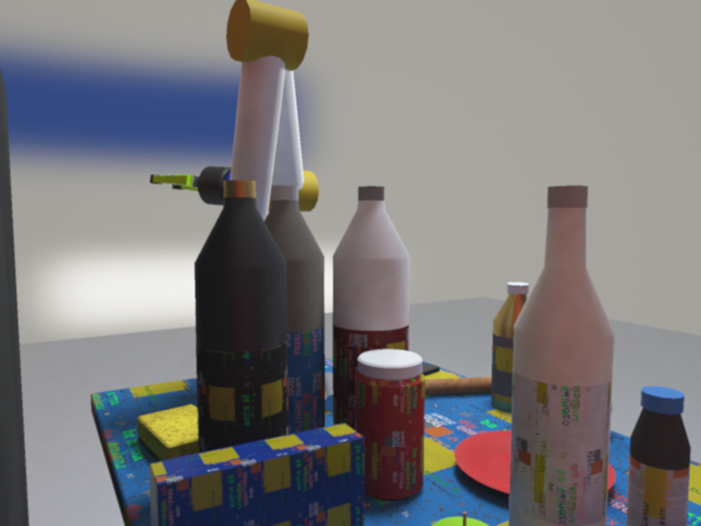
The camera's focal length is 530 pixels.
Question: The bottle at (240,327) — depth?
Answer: The camera is 18.8 inches from the bottle at (240,327).

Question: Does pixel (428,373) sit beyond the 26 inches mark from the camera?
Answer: Yes

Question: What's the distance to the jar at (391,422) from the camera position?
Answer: It's about 19.9 inches away.

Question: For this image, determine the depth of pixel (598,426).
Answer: Roughly 16.0 inches from the viewpoint.

